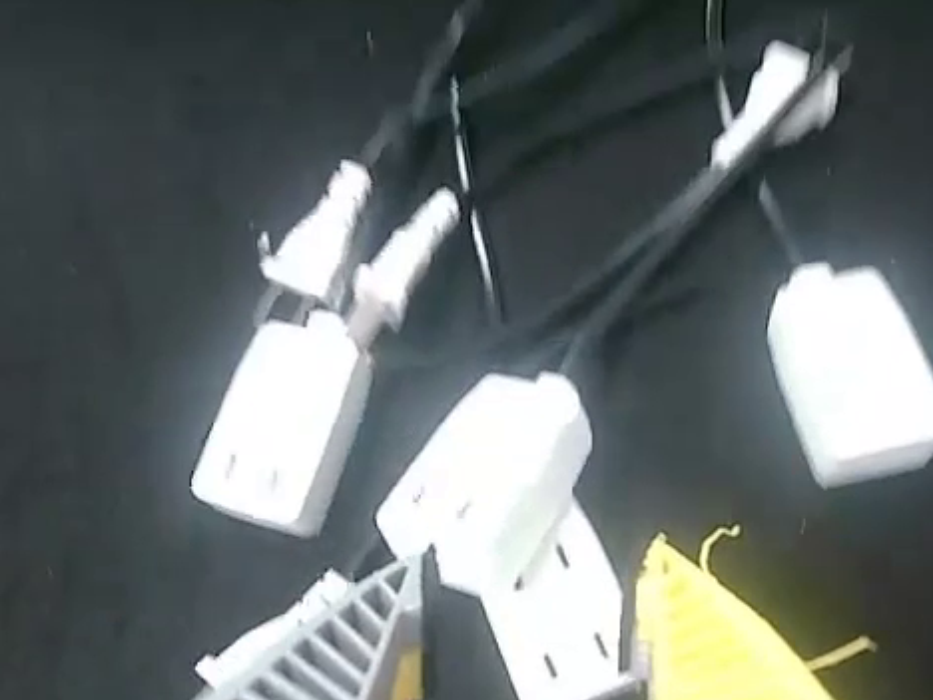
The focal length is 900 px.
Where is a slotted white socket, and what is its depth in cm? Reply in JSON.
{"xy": [565, 623], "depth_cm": 20.4}
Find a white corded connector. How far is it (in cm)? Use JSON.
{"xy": [491, 477], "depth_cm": 20.1}
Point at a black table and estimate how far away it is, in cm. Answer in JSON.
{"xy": [64, 216], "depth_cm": 29.2}
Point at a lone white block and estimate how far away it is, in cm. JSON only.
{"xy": [860, 375], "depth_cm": 22.0}
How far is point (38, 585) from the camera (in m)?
0.244
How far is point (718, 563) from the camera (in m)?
0.227
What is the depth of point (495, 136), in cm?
28.8
